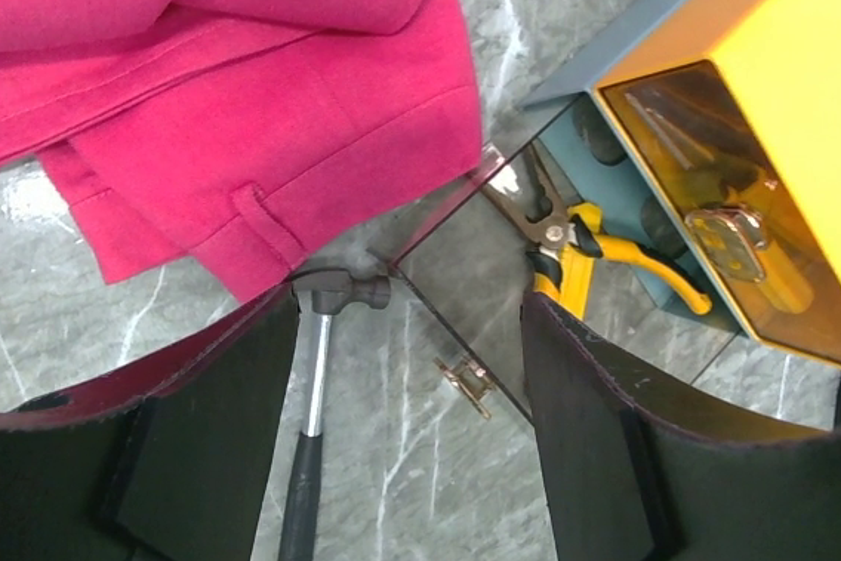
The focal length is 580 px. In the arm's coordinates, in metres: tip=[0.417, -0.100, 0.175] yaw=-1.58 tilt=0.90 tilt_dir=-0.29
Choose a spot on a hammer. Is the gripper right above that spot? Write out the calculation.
Hammer: pixel (333, 287)
Where the gripper would land: (322, 257)
Error right in the picture ≈ 0.003 m
Error up in the picture ≈ -0.014 m
Picture right, in the arm's axes = (cos(yaw), sin(yaw)) = (cos(-1.58), sin(-1.58)) = (-0.009, -1.000)
Picture up, in the arm's axes = (-sin(yaw), cos(yaw)) = (1.000, -0.009)
Move = error right × picture right + error up × picture up = 0.003 × (-0.009, -1.000) + (-0.014) × (1.000, -0.009) = (-0.014, -0.003) m
New position = tip + move = (0.417, -0.100) + (-0.014, -0.003) = (0.403, -0.103) m
Distance to move = √((-0.014)² + (-0.003)²) = 0.014 m
Lined up (within 0.02 m)? 0.014 < 0.02, so yes
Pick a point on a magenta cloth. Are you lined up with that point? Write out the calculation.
Magenta cloth: pixel (228, 59)
Where the gripper would land: (322, 257)
Error right in the picture ≈ -0.046 m
Error up in the picture ≈ 0.091 m
Picture right, in the arm's axes = (cos(yaw), sin(yaw)) = (cos(-1.58), sin(-1.58)) = (-0.009, -1.000)
Picture up, in the arm's axes = (-sin(yaw), cos(yaw)) = (1.000, -0.009)
Move = error right × picture right + error up × picture up = -0.046 × (-0.009, -1.000) + 0.091 × (1.000, -0.009) = (0.091, 0.045) m
New position = tip + move = (0.417, -0.100) + (0.091, 0.045) = (0.508, -0.055) m
Distance to move = √(0.091² + 0.045²) = 0.102 m
Lined up (within 0.02 m)? 0.102 ≥ 0.02, so no
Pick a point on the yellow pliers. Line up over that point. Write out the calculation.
Yellow pliers: pixel (567, 237)
Where the gripper would land: (322, 257)
Error right in the picture ≈ 0.128 m
Error up in the picture ≈ 0.011 m
Picture right, in the arm's axes = (cos(yaw), sin(yaw)) = (cos(-1.58), sin(-1.58)) = (-0.009, -1.000)
Picture up, in the arm's axes = (-sin(yaw), cos(yaw)) = (1.000, -0.009)
Move = error right × picture right + error up × picture up = 0.128 × (-0.009, -1.000) + 0.011 × (1.000, -0.009) = (0.010, -0.128) m
New position = tip + move = (0.417, -0.100) + (0.010, -0.128) = (0.427, -0.228) m
Distance to move = √(0.010² + (-0.128)²) = 0.128 m
Lined up to begin with (within 0.02 m)? 0.128 ≥ 0.02, so no
